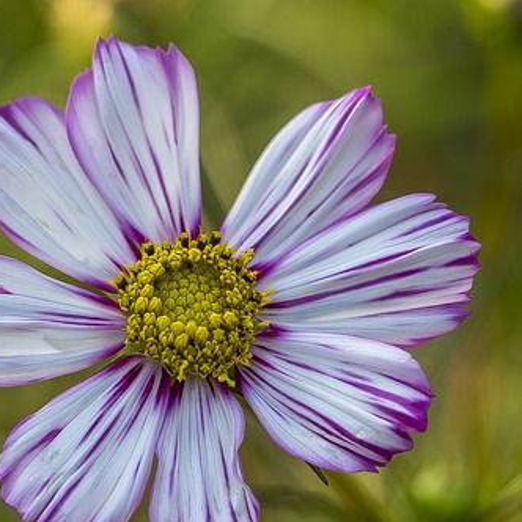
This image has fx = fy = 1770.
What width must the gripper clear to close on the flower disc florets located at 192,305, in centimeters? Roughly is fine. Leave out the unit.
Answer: 2
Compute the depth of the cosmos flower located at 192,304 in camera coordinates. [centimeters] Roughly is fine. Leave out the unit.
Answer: 23
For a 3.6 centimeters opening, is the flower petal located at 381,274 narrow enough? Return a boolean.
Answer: True
